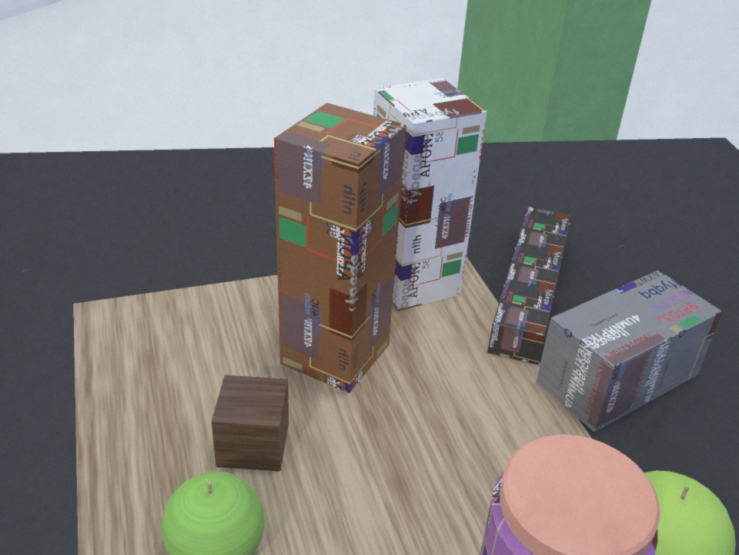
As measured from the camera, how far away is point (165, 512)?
1.684 feet

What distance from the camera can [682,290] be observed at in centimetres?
68.7

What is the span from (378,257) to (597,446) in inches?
9.91

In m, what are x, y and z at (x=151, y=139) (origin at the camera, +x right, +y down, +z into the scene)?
(-0.721, -0.454, 2.647)

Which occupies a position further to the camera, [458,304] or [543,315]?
[458,304]

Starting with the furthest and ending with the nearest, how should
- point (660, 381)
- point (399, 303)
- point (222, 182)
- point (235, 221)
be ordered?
point (222, 182), point (235, 221), point (399, 303), point (660, 381)

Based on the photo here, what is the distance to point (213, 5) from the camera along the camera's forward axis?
375.8cm

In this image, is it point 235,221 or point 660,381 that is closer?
point 660,381

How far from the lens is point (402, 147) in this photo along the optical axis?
23.75 inches

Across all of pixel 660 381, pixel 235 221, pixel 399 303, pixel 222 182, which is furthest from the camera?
pixel 222 182

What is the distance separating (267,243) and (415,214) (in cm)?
20.7

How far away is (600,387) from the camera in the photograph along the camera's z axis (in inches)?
24.64

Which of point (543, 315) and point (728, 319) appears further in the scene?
point (728, 319)

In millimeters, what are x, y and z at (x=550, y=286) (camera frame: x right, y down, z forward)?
(169, 8, 747)

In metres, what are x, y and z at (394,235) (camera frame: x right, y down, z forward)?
(0.020, -0.034, 0.647)

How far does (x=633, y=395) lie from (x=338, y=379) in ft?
0.794

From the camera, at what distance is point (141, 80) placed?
9.940ft

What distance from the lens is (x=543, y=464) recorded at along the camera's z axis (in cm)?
42.4

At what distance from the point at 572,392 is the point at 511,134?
3.934 ft

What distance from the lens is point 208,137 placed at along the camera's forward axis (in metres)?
2.679

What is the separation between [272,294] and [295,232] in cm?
18.2

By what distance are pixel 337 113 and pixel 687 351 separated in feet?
1.148

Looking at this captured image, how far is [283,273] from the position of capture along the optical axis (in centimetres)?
63.5
